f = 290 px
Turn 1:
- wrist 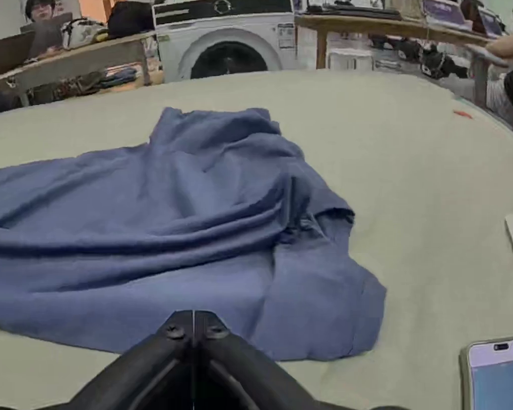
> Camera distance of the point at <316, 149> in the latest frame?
40.4 cm.
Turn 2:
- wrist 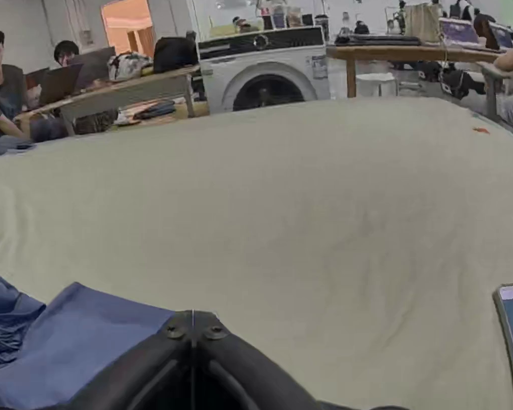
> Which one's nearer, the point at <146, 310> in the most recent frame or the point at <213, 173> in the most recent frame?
The point at <146, 310> in the most recent frame.
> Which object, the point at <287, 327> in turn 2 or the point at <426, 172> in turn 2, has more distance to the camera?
The point at <426, 172> in turn 2.
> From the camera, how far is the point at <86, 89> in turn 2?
119.2 cm.
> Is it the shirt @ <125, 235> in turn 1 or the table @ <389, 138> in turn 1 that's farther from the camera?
The table.
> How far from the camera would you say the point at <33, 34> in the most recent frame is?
384.6 cm.
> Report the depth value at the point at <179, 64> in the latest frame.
118.9 cm.
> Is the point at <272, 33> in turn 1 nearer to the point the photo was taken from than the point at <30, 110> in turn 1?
No.
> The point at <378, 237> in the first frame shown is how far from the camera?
25.9 cm.
